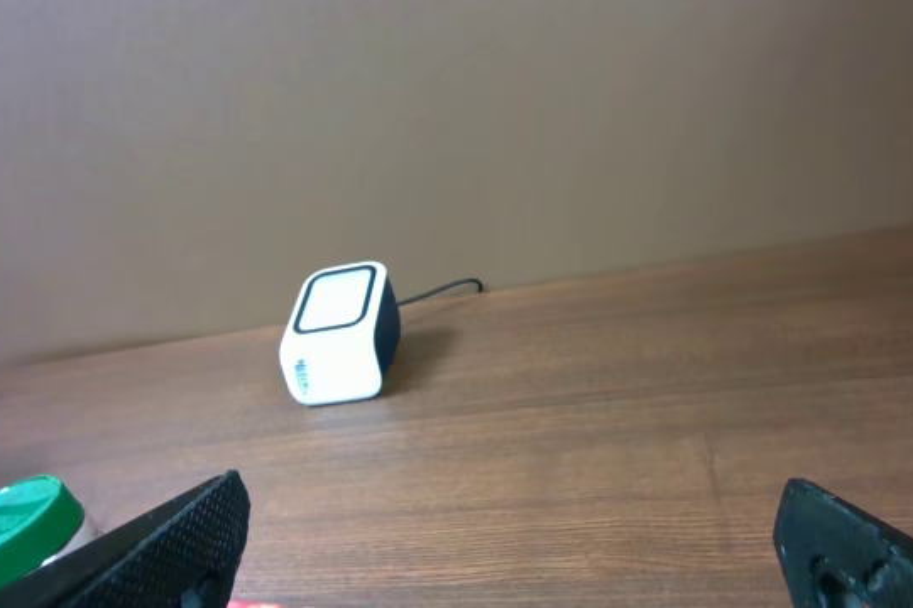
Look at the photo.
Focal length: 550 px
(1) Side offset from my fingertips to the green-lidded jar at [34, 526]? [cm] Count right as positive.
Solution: -25.5
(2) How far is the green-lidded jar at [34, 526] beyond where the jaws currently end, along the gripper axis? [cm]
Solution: 14.0
